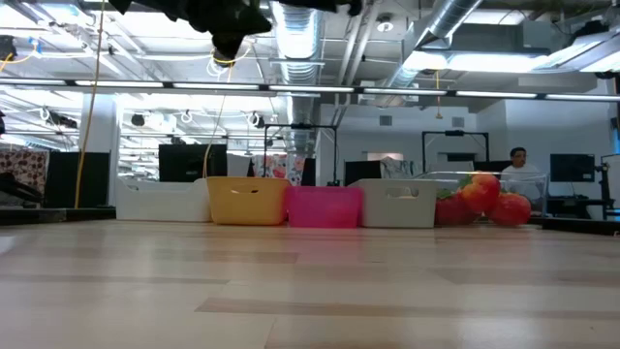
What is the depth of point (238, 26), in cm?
38.7
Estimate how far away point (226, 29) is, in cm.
40.2
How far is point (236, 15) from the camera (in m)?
0.38
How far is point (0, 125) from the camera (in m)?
0.41
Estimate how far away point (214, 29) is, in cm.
42.0
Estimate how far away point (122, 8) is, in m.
0.42
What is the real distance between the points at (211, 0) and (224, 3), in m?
0.02
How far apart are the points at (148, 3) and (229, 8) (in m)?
0.11
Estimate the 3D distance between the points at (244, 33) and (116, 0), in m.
0.17
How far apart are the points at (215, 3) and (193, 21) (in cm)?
4.4
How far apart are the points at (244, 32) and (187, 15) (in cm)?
7.0
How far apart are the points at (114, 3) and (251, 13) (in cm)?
18.6
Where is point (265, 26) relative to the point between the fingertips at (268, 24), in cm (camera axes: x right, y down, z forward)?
-0.3, 0.4, -0.4
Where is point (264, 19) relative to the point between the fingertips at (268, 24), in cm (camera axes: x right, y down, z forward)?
-0.4, -0.3, -0.5
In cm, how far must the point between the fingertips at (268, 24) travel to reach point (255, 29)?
1.8
